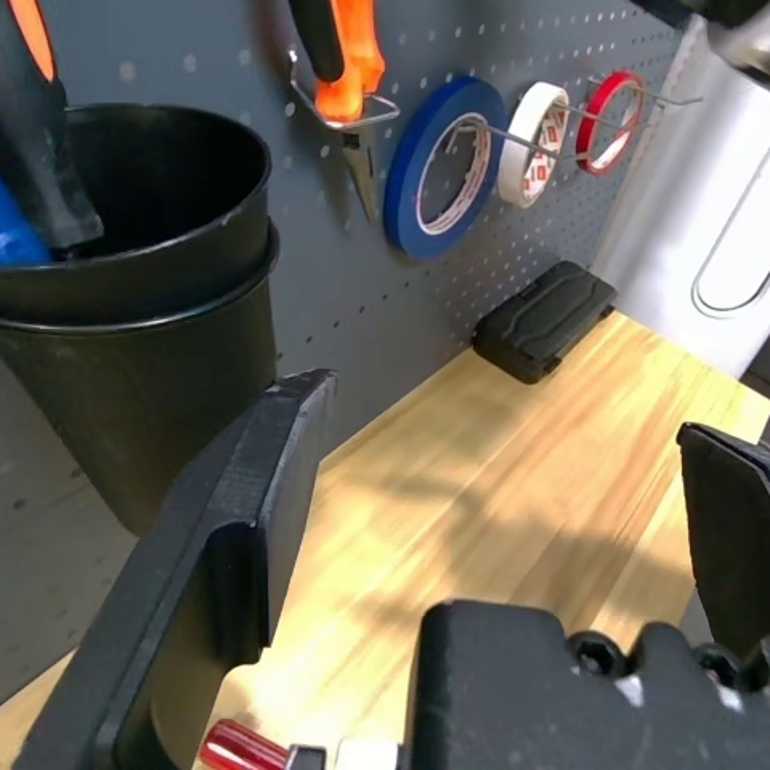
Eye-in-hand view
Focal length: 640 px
> What's the depth of the black box at column 551, row 316 in this frame in centimeters? Round it. Answer in a sentence.
That's 68 cm.
> I need the width of the black box at column 551, row 316. I need it in centimeters. Round it. Answer in a sentence.
I'd say 8 cm.
